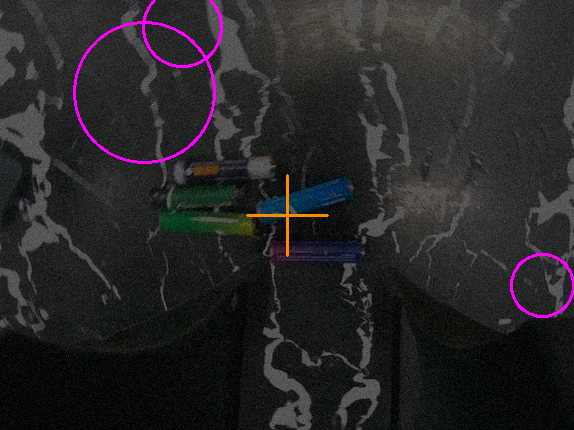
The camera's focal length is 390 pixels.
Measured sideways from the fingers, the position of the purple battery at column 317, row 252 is 0.2 centimeters left.
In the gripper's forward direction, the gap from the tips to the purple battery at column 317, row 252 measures 2.1 centimeters.
